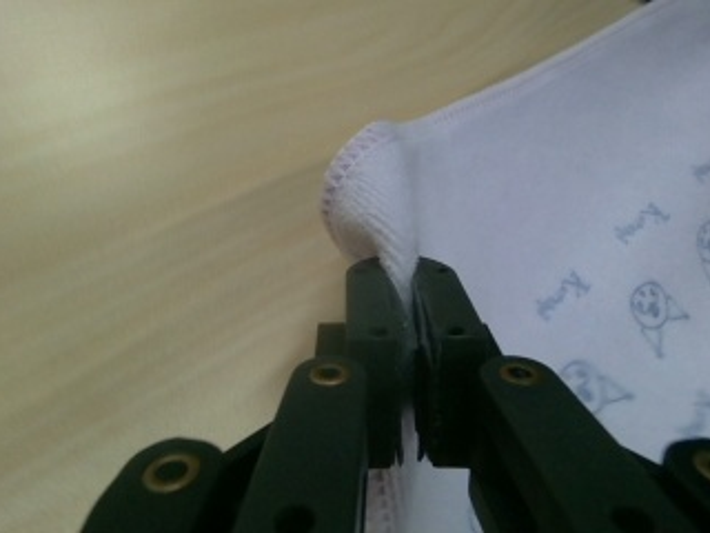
What's the straight distance from the surface at x=440, y=356 over to the surface at x=564, y=236?
A. 0.132 meters B. 0.084 meters
A
Which of the two, the surface at x=564, y=236 or the surface at x=580, y=505, is further from the camera?
A. the surface at x=580, y=505 B. the surface at x=564, y=236
B
Is the surface at x=706, y=507 further away from the camera than the surface at x=440, y=356?
A. No B. Yes
A
